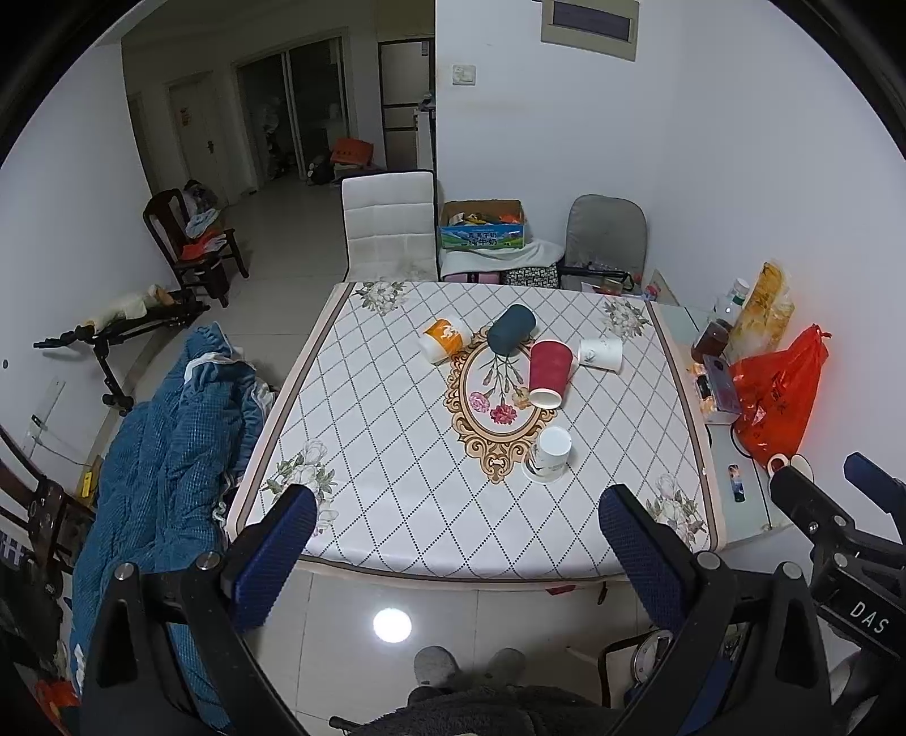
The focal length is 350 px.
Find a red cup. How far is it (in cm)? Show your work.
Pixel: (548, 374)
Edges: (543, 409), (555, 340)
Apparent size = sqrt((555 - 543)^2 + (409 - 340)^2) = 70 px
True size ≈ 13.7 cm
Depth = focal length * true size / apparent size = 350 * 13.7 / 70 = 68.5 cm
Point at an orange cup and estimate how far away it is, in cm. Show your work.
Pixel: (443, 338)
Edges: (422, 350), (466, 325)
Apparent size = sqrt((466 - 422)^2 + (350 - 325)^2) = 51 px
True size ≈ 10.5 cm
Depth = focal length * true size / apparent size = 350 * 10.5 / 51 = 72.1 cm
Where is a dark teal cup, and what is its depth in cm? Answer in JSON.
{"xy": [511, 329], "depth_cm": 71.7}
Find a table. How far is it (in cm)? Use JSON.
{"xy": [397, 499], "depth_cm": 54.6}
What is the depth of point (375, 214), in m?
1.359
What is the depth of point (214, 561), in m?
0.064
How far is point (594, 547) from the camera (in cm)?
49.0
